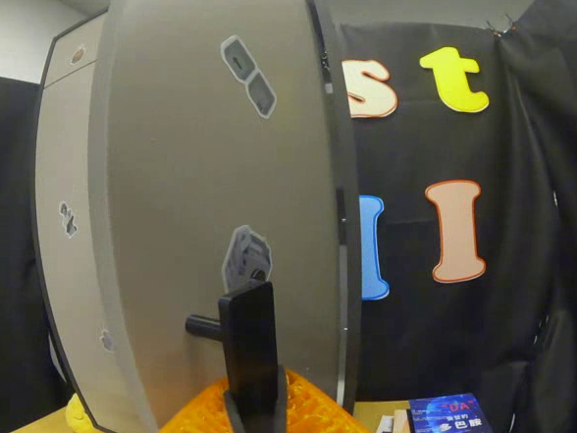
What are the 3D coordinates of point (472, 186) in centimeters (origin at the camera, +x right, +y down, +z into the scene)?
(52.4, -10.7, 77.8)

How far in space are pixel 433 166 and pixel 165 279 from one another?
0.841 metres

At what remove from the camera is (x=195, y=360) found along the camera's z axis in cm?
13.3

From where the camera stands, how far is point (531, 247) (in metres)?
0.692

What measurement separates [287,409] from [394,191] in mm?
794

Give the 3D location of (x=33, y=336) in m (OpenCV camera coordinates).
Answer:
(-0.999, 0.517, 0.840)

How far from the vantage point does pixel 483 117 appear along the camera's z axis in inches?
30.50

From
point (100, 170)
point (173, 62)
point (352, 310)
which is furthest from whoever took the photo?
point (352, 310)

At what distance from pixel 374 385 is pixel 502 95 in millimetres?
1109

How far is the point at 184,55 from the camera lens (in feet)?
0.458

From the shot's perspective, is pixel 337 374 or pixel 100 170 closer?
pixel 100 170

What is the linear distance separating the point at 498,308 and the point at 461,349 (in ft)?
0.581

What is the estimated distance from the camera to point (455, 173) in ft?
2.594

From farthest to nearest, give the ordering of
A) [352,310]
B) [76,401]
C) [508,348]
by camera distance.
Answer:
[508,348] → [76,401] → [352,310]

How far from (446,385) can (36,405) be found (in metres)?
1.507

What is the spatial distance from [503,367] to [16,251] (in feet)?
5.932

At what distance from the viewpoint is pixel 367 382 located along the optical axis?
0.810 metres

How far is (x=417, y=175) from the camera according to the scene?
2.658 ft

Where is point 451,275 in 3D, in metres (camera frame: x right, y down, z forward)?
(0.464, 0.178, 0.783)

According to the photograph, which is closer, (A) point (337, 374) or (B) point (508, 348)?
(A) point (337, 374)

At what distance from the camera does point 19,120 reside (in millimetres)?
940

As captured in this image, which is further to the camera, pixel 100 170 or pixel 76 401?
pixel 76 401

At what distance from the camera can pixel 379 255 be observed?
818 millimetres
